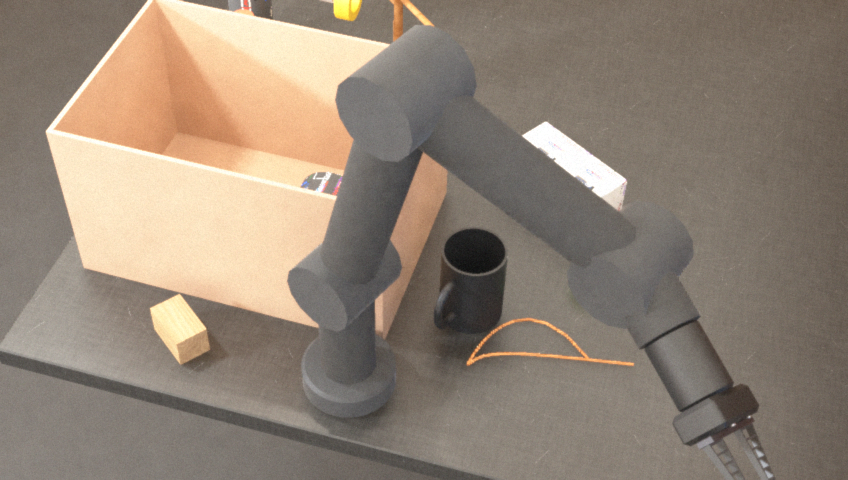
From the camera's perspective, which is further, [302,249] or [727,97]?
[727,97]

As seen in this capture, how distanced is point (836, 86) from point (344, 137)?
718 mm

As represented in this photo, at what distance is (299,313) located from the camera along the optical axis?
139.4cm

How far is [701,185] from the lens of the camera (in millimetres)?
1577

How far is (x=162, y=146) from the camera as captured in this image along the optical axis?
1.586 m

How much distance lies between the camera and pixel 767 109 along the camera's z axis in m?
1.683

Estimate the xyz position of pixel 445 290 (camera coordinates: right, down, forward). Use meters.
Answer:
(0.024, 0.056, 1.330)

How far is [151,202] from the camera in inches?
52.35

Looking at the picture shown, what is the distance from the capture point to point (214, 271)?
1.385 m

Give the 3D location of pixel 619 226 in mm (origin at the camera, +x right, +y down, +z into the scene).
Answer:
(168, -12, 1040)

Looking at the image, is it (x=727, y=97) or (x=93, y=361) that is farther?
(x=727, y=97)

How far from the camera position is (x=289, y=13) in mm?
1811

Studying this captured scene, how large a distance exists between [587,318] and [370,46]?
0.408 metres

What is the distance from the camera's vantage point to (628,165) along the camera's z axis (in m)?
1.600

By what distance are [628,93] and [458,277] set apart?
0.506 metres

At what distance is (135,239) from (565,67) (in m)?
0.685

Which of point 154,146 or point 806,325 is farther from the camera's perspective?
point 154,146
